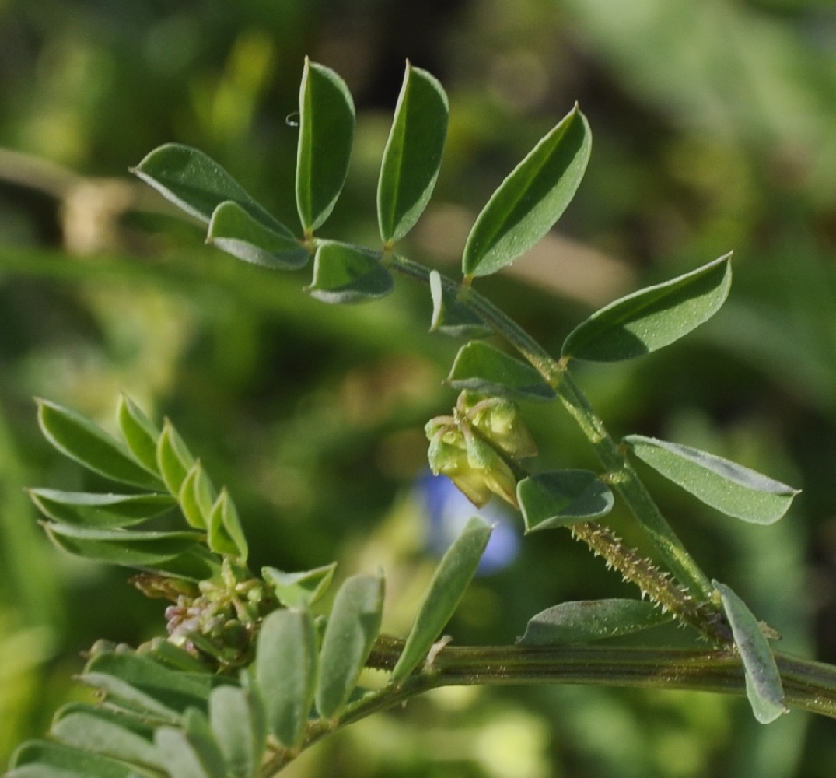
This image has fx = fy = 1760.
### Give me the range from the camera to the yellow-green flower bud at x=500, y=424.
0.120 meters

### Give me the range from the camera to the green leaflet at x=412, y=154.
0.127 meters

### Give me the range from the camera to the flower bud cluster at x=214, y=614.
0.117 meters

